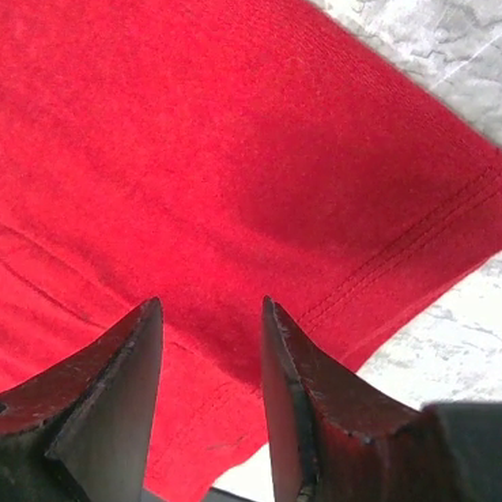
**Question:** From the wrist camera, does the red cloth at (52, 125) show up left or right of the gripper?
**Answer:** Left.

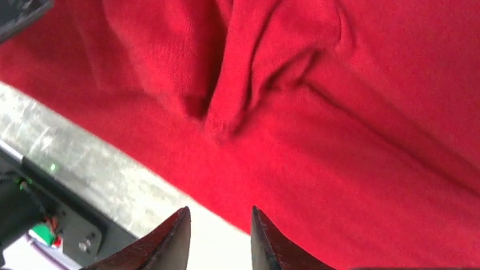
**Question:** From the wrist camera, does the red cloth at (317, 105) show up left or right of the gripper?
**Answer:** Right.

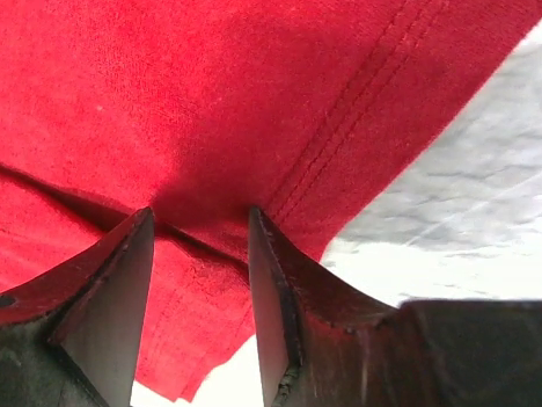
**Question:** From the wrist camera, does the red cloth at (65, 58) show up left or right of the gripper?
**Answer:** Left.

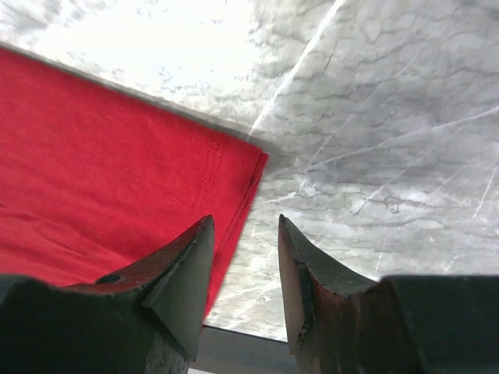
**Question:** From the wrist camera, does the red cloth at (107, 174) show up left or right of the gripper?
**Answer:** Left.

